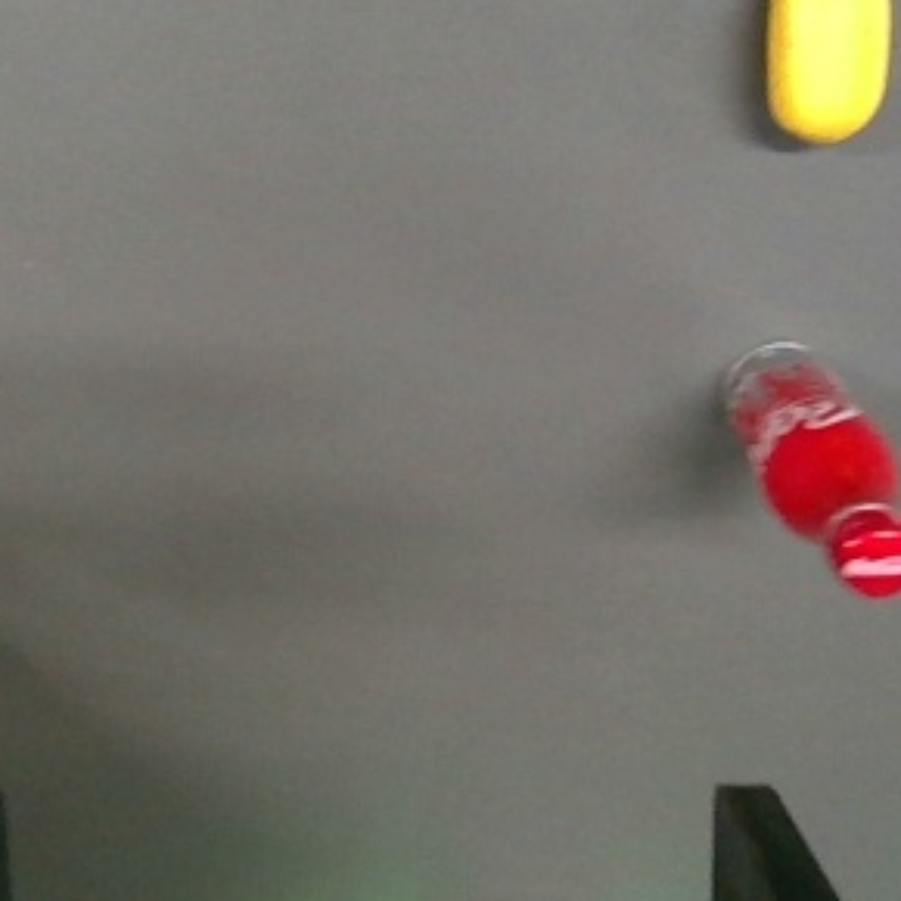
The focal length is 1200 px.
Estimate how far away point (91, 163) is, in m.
0.563
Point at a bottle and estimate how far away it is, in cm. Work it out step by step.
Position in the image: (824, 461)
Edges: (776, 513), (876, 429)
Size in pixels = √((876 − 776)² + (513 − 429)²) = 131 px
Physical size ≈ 5.0 cm
Depth = focal length × physical size / size in pixels = 1200 × 5.0 / 131 = 45.8 cm
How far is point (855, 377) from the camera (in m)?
0.570
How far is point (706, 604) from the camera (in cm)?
61.2
